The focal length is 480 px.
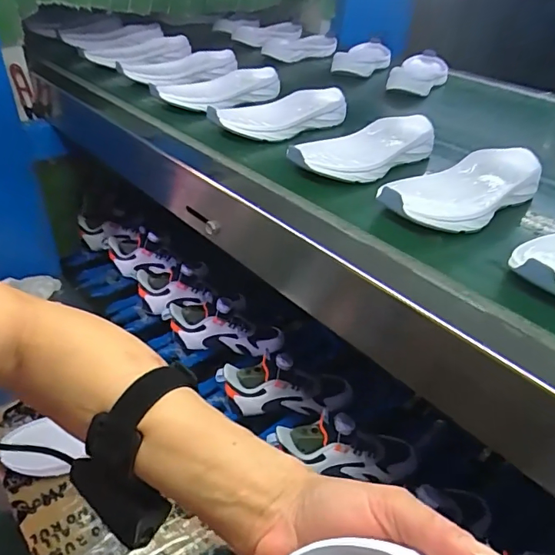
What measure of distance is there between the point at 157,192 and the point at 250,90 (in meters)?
0.238

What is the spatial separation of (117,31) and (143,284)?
20.79 inches

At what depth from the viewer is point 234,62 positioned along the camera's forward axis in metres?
0.808

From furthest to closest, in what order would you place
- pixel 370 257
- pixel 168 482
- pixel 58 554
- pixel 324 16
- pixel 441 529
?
pixel 324 16 → pixel 58 554 → pixel 370 257 → pixel 168 482 → pixel 441 529

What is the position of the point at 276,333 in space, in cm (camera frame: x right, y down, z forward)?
(-0.2, 10.1, 86.3)

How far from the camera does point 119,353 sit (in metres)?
0.312

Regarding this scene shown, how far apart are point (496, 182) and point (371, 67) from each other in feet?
1.628

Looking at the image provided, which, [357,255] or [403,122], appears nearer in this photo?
[357,255]

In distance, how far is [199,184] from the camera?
0.514m

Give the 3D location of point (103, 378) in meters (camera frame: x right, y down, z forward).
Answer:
(-0.108, 0.063, 0.296)

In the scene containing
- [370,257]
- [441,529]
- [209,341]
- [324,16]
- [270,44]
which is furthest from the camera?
[324,16]

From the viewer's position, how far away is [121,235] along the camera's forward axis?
104.4 cm

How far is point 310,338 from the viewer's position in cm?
88.8

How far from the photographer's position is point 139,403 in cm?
29.7

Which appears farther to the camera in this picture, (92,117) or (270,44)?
(270,44)

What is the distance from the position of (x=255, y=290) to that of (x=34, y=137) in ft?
1.655

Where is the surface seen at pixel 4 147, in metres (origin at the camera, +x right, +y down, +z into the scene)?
(-0.470, -0.225, 0.820)

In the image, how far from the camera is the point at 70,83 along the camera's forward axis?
2.513 ft

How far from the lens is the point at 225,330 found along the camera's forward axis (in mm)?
828

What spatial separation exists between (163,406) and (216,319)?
528 mm

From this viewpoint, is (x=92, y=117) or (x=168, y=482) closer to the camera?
(x=168, y=482)

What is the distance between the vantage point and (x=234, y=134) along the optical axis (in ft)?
1.973

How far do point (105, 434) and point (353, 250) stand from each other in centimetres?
23.8
